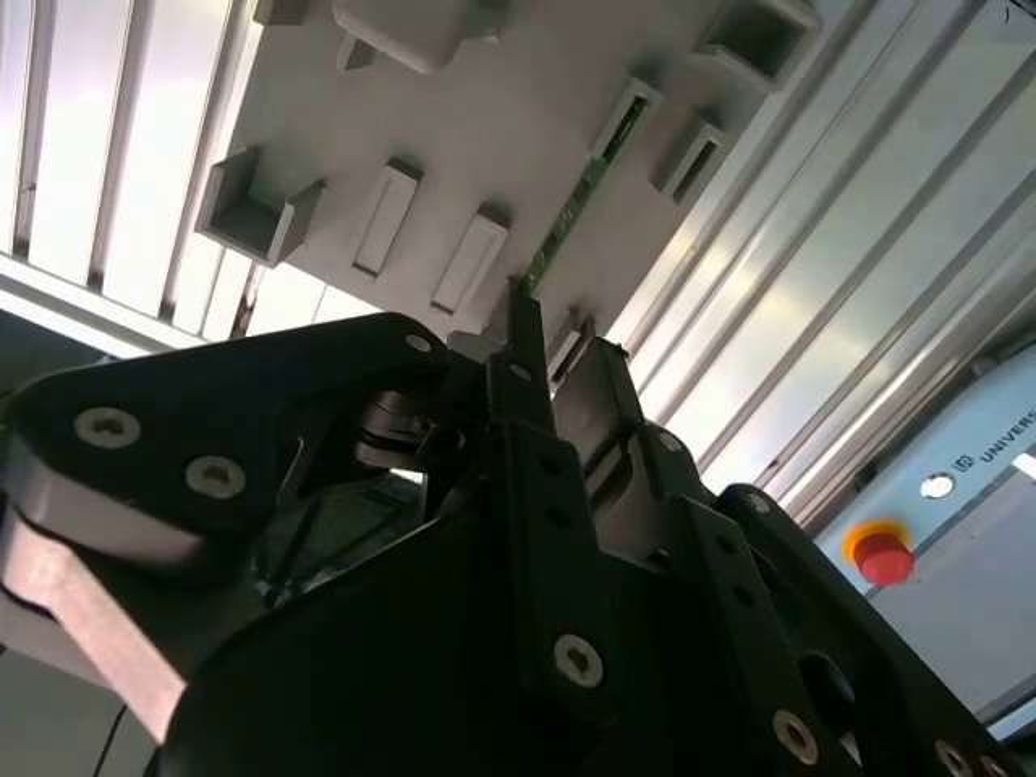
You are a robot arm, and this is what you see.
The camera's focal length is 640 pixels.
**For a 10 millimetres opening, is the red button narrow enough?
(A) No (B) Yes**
(A) No

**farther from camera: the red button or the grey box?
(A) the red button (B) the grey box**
(A) the red button

